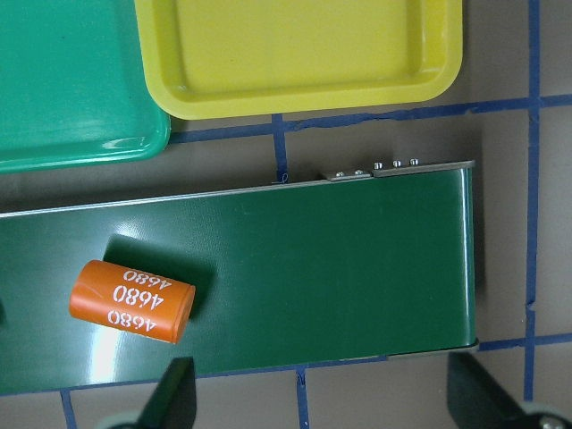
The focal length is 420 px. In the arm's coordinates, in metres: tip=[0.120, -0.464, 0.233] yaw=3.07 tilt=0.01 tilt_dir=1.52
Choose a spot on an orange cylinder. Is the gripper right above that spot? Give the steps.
Orange cylinder: at (136, 301)
Where the gripper would land: (303, 259)
Offset right in the picture ~ -0.129 m
Offset up in the picture ~ -0.025 m
Picture right, in the arm's axes = (cos(yaw), sin(yaw)) = (cos(3.07), sin(3.07)) = (-0.997, 0.072)
Picture up, in the arm's axes = (-sin(yaw), cos(yaw)) = (-0.072, -0.997)
Move = offset right * picture right + offset up * picture up = -0.129 * (-0.997, 0.072) + (-0.025) * (-0.072, -0.997) = (0.130, 0.016) m
Goal = tip + move = (0.120, -0.464) + (0.130, 0.016) = (0.250, -0.448) m
Length of the move = sqrt(0.130**2 + 0.016**2) = 0.131 m
Lined up (within 0.02 m)? 0.131 >= 0.02, so no
